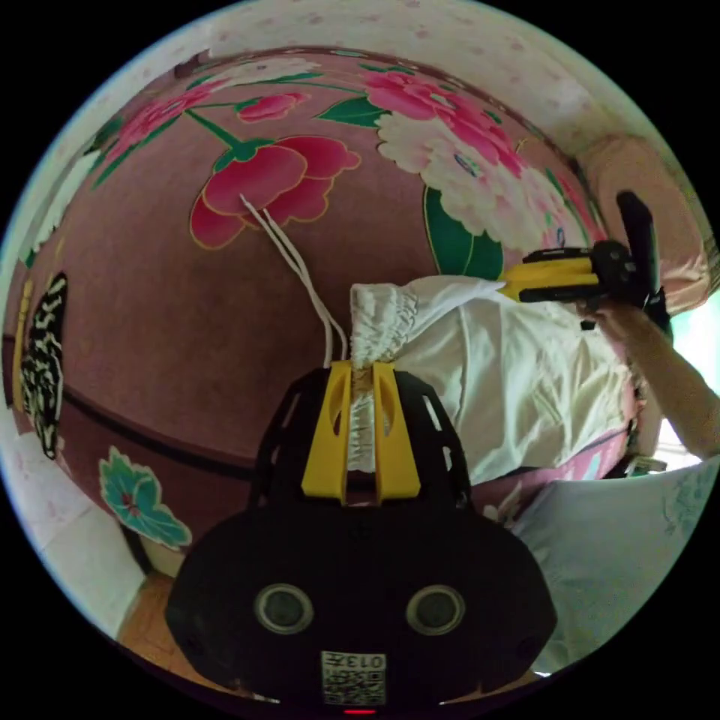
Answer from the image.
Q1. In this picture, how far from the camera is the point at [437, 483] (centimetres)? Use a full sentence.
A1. The distance between the lens and the point at [437, 483] is 6.2 centimetres.

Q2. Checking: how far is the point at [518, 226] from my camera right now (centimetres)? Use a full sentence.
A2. From the lens, the point at [518, 226] is about 27.5 centimetres away.

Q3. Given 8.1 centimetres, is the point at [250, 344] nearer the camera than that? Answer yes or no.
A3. no

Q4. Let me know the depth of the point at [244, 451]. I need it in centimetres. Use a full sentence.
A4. In this image, the depth of the point at [244, 451] is roughly 17.1 centimetres.

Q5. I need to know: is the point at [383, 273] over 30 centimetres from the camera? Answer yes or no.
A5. no

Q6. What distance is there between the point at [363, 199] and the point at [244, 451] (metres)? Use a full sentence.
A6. Between the point at [363, 199] and the point at [244, 451], the distance is 0.303 metres.

